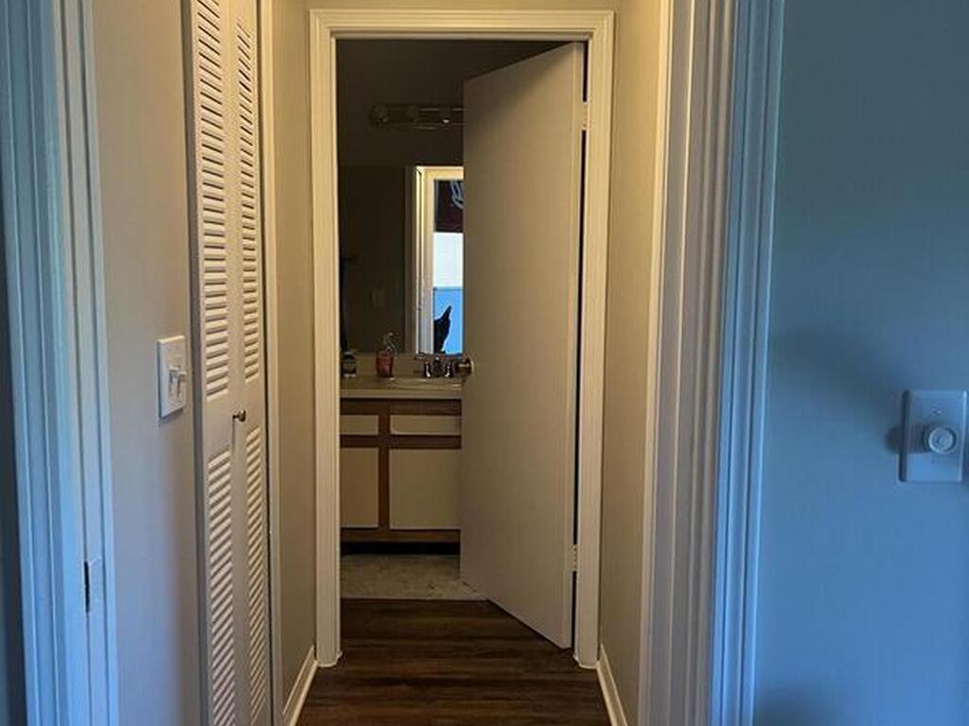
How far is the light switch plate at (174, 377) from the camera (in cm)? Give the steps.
Endpoints: (171, 336), (173, 415)
Real span ≈ 13.0 cm
Apparent span = √((173 - 171)² + (415 - 336)²) = 79 px
Focal length ≈ 730 px
Depth = focal length · real span / apparent span = 730 · 13.0 / 79 = 120.1 cm
